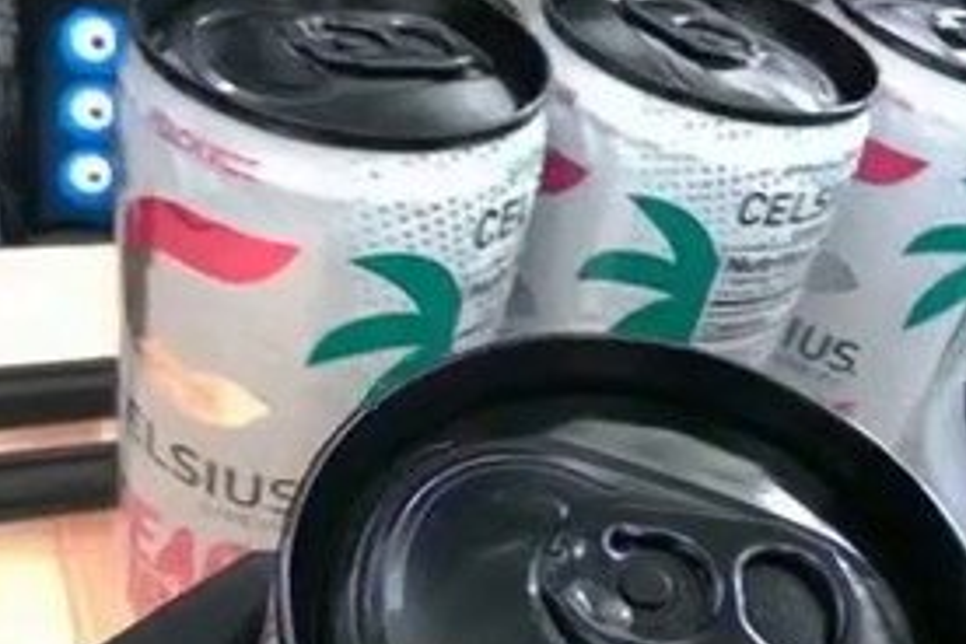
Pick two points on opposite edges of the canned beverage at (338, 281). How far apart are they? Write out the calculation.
Actual size ~ 5.1 cm
Edge pixels: (124, 281), (509, 281)
Apparent size = 509 - 124 = 385 px
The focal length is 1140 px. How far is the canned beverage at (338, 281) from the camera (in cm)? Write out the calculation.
Distance from the camera = focal length * actual size / apparent size = 1140 * 5.1 / 385 = 15.1 cm
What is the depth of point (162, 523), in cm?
17.2
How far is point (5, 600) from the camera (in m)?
0.427
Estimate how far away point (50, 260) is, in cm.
59.6
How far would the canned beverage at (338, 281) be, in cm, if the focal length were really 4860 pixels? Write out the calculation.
Distance from the camera = focal length * actual size / apparent size = 4860 * 5.1 / 385 = 64.4 cm
